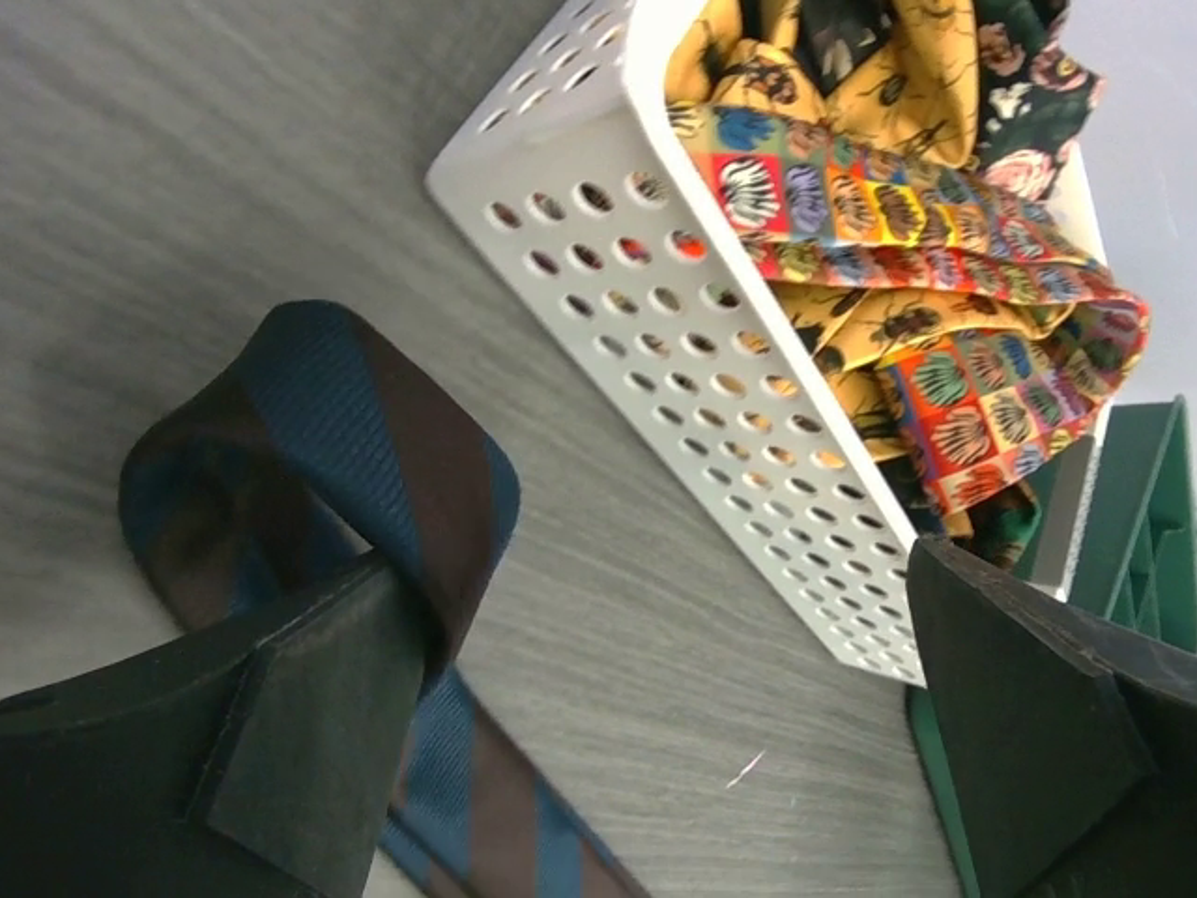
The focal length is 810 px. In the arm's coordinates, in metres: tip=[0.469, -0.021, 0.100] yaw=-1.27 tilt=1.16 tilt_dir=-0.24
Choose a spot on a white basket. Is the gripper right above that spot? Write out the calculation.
White basket: at (533, 173)
Where the gripper would land: (422, 530)
Error right in the picture ≈ -0.004 m
Error up in the picture ≈ 0.077 m
Picture right, in the arm's axes = (cos(yaw), sin(yaw)) = (cos(-1.27), sin(-1.27)) = (0.296, -0.955)
Picture up, in the arm's axes = (-sin(yaw), cos(yaw)) = (0.955, 0.296)
Move = error right · picture right + error up · picture up = -0.004 · (0.296, -0.955) + 0.077 · (0.955, 0.296) = (0.072, 0.027) m
Goal = tip + move = (0.469, -0.021) + (0.072, 0.027) = (0.541, 0.006) m
Length of the move = √(0.072² + 0.027²) = 0.077 m
Lined up (within 0.02 m)? 0.077 ≥ 0.02, so no
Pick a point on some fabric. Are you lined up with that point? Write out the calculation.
Fabric: at (324, 434)
Where the gripper would land: (422, 530)
Error right in the picture ≈ -0.056 m
Error up in the picture ≈ 0.019 m
Picture right, in the arm's axes = (cos(yaw), sin(yaw)) = (cos(-1.27), sin(-1.27)) = (0.296, -0.955)
Picture up, in the arm's axes = (-sin(yaw), cos(yaw)) = (0.955, 0.296)
Move = error right · picture right + error up · picture up = -0.056 · (0.296, -0.955) + 0.019 · (0.955, 0.296) = (0.002, 0.059) m
Goal = tip + move = (0.469, -0.021) + (0.002, 0.059) = (0.471, 0.038) m
Length of the move = √(0.002² + 0.059²) = 0.059 m
Lined up (within 0.02 m)? 0.059 ≥ 0.02, so no
